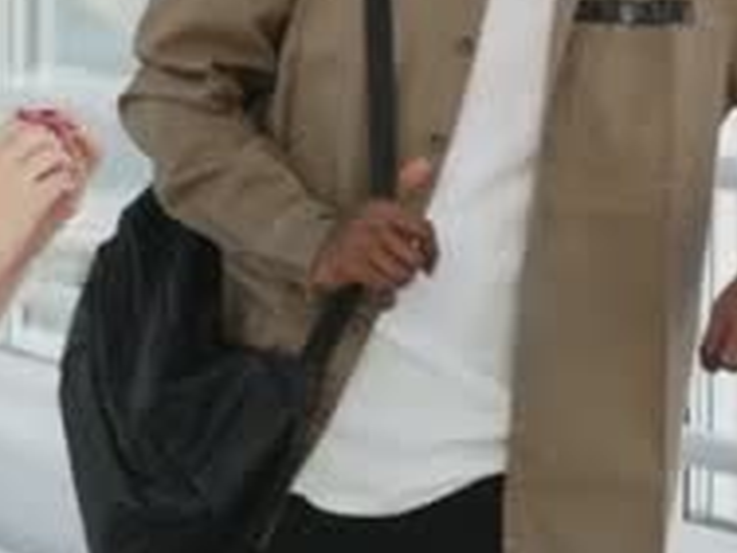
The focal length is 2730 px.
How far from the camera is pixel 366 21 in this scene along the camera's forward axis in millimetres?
2155

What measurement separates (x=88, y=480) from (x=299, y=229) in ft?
0.99

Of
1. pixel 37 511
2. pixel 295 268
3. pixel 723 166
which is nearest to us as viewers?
pixel 295 268

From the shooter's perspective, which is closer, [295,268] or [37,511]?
[295,268]

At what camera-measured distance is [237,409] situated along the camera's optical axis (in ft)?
7.08

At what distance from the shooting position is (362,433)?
7.13 feet

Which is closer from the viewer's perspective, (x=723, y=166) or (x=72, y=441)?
(x=72, y=441)

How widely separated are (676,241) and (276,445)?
1.19ft

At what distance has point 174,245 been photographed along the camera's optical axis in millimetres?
2251

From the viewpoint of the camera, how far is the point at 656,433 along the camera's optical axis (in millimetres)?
2208

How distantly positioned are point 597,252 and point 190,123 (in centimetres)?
34

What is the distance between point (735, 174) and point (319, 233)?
2.93ft

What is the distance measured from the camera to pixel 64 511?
13.1 ft

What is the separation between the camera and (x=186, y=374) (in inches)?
87.3

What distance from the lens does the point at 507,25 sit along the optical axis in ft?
7.18

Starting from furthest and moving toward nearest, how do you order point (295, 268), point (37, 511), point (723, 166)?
point (37, 511), point (723, 166), point (295, 268)

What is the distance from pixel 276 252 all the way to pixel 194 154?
11 centimetres

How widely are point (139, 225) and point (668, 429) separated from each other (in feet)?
1.52

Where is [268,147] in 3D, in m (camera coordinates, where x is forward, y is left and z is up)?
(2.16, 0.08, 0.10)

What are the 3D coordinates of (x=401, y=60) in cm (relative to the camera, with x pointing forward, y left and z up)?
(216, -3, 17)

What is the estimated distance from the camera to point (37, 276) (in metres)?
4.67

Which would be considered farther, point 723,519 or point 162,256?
point 723,519

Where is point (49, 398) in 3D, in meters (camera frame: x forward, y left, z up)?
(4.41, 0.50, -0.19)
